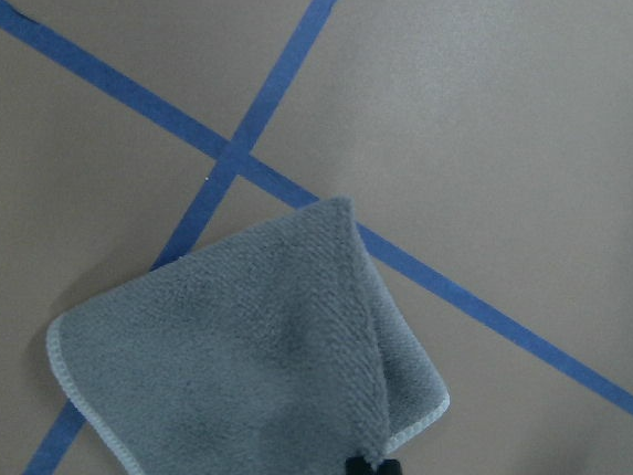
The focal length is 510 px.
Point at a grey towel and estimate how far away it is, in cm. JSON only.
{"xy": [250, 365], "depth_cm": 20.5}
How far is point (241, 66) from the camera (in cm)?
22.4
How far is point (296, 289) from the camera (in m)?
0.20
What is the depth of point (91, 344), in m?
0.20
